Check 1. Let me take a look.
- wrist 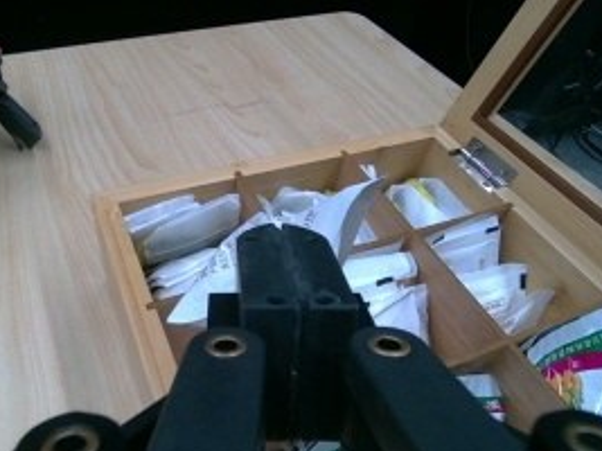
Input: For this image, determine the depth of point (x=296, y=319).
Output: 8.1 cm.
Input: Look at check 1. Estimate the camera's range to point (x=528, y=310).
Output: I'd estimate 27.6 cm.
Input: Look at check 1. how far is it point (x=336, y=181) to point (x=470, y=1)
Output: Around 142.1 cm, point to point.
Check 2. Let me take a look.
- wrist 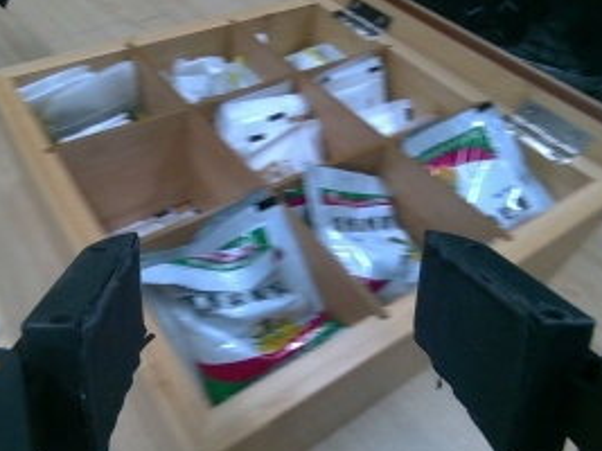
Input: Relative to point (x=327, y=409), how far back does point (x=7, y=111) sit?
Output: 4.3 cm farther.
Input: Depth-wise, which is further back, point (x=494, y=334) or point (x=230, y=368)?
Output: Point (x=230, y=368) is deeper.
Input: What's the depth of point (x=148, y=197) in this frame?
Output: The camera is 25.9 cm from point (x=148, y=197).
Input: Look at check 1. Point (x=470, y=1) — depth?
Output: 150.0 cm.
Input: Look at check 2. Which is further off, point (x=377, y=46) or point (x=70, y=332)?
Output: Farther: point (x=377, y=46)
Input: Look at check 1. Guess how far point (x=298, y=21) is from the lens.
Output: 60.1 cm, roughly.
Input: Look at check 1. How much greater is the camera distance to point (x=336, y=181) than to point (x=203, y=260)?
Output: 5.9 cm farther.
